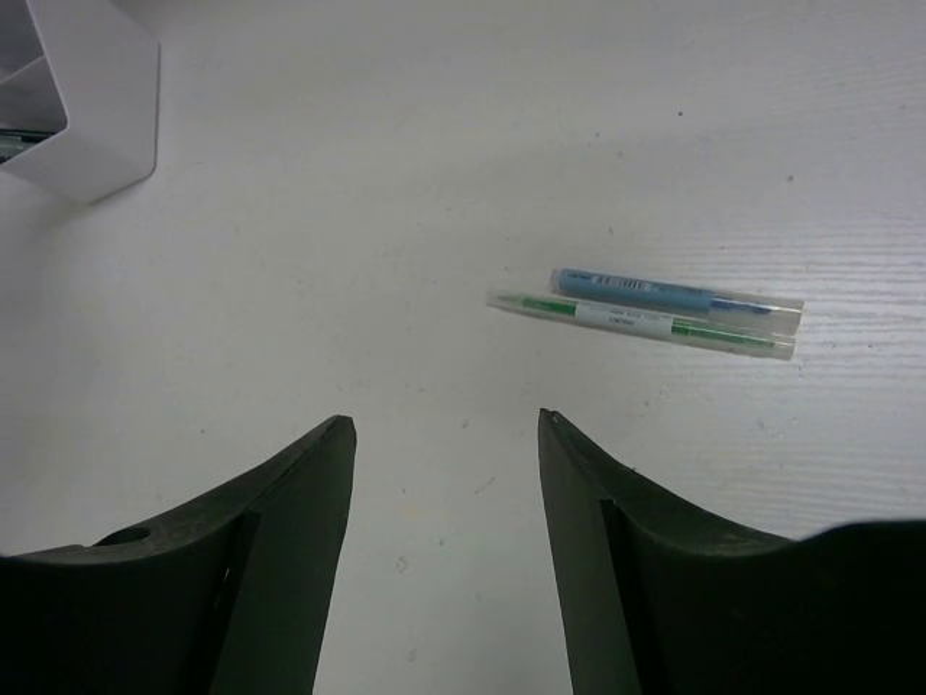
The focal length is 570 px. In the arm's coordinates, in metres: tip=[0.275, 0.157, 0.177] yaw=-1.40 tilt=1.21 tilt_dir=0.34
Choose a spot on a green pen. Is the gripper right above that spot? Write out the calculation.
Green pen: at (650, 325)
Spot straight below the gripper: (582, 472)
Gap right in the picture ≈ 0.040 m
Gap up in the picture ≈ 0.068 m
Picture right, in the arm's axes = (cos(yaw), sin(yaw)) = (cos(-1.40), sin(-1.40)) = (0.170, -0.985)
Picture up, in the arm's axes = (-sin(yaw), cos(yaw)) = (0.985, 0.170)
Move = gap right × picture right + gap up × picture up = 0.040 × (0.170, -0.985) + 0.068 × (0.985, 0.170) = (0.074, -0.028) m
Target = tip + move = (0.275, 0.157) + (0.074, -0.028) = (0.349, 0.129) m
Length of the move = √(0.074² + (-0.028)²) = 0.079 m
Lined up (within 0.02 m)? 0.079 ≥ 0.02, so no
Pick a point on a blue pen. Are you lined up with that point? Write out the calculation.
Blue pen: at (673, 294)
Spot straight below the gripper: (582, 472)
Gap right in the picture ≈ 0.053 m
Gap up in the picture ≈ 0.080 m
Picture right, in the arm's axes = (cos(yaw), sin(yaw)) = (cos(-1.40), sin(-1.40)) = (0.170, -0.985)
Picture up, in the arm's axes = (-sin(yaw), cos(yaw)) = (0.985, 0.170)
Move = gap right × picture right + gap up × picture up = 0.053 × (0.170, -0.985) + 0.080 × (0.985, 0.170) = (0.088, -0.039) m
Target = tip + move = (0.275, 0.157) + (0.088, -0.039) = (0.363, 0.118) m
Length of the move = √(0.088² + (-0.039)²) = 0.096 m
Lined up (within 0.02 m)? 0.096 ≥ 0.02, so no
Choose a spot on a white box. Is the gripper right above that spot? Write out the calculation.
White box: at (87, 102)
Spot straight below the gripper: (582, 472)
Gap right in the picture ≈ -0.329 m
Gap up in the picture ≈ 0.276 m
Picture right, in the arm's axes = (cos(yaw), sin(yaw)) = (cos(-1.40), sin(-1.40)) = (0.170, -0.985)
Picture up, in the arm's axes = (-sin(yaw), cos(yaw)) = (0.985, 0.170)
Move = gap right × picture right + gap up × picture up = -0.329 × (0.170, -0.985) + 0.276 × (0.985, 0.170) = (0.216, 0.371) m
Target = tip + move = (0.275, 0.157) + (0.216, 0.371) = (0.491, 0.528) m
Length of the move = √(0.216² + 0.371²) = 0.429 m
Lined up (within 0.02 m)? 0.429 ≥ 0.02, so no
